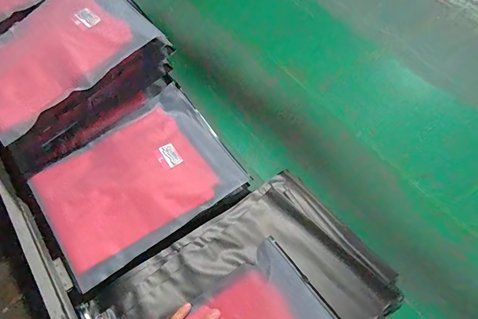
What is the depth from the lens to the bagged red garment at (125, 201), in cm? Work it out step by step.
Opposite edges: (55, 239), (213, 131)
Actual size across the line of sight ≈ 34.1 cm
Size in pixels = √((213 − 55)² + (239 − 131)²) = 191 px
Focal length ≈ 330 px
Distance from the camera = focal length × actual size ÷ size in pixels = 330 × 34.1 ÷ 191 = 58.9 cm
